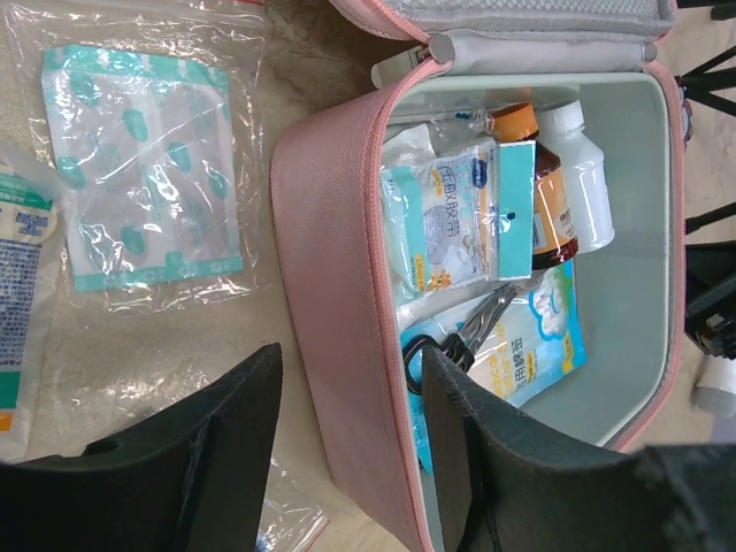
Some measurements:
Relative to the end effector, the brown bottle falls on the right.
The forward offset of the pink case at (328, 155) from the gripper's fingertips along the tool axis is 7 cm.
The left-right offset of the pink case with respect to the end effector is 1 cm left.
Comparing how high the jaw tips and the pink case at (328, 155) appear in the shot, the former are lower.
